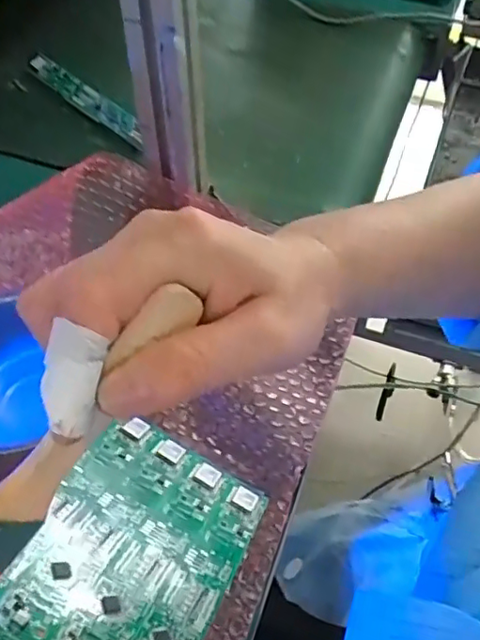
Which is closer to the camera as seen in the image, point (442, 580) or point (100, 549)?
point (442, 580)

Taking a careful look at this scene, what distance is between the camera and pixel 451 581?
22.3 cm

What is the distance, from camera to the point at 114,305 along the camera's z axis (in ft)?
0.56

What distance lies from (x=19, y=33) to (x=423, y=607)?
741mm

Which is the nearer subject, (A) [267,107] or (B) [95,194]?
(B) [95,194]

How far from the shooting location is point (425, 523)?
0.41 meters

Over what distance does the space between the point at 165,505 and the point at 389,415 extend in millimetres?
998

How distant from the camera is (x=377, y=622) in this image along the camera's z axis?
22.8 cm

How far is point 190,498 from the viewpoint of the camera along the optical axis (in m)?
0.33

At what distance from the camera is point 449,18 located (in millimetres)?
747

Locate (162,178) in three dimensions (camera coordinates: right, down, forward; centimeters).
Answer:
(-6.7, -12.1, 51.4)

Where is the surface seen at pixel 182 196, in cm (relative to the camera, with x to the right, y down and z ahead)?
(-5.0, -10.7, 52.4)

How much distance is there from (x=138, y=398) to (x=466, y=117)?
31.50 inches

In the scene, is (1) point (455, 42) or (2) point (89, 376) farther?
(1) point (455, 42)

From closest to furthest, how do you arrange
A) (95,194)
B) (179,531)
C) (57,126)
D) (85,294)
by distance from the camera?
(85,294)
(179,531)
(95,194)
(57,126)

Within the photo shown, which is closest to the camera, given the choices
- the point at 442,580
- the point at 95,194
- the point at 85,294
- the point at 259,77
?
the point at 85,294

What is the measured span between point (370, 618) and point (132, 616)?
3.94 inches

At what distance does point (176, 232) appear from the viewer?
7.09 inches

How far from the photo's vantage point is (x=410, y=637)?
0.696ft

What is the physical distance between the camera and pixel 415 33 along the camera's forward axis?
2.507 ft

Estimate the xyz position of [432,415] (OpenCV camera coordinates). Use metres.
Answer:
(0.402, 0.200, 1.220)

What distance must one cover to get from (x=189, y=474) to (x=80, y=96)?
496 mm
